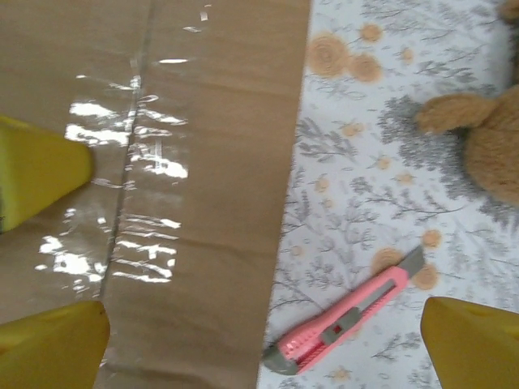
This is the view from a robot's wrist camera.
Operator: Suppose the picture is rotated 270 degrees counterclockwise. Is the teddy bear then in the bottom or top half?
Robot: Bottom.
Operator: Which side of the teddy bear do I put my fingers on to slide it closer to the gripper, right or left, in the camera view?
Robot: Right.
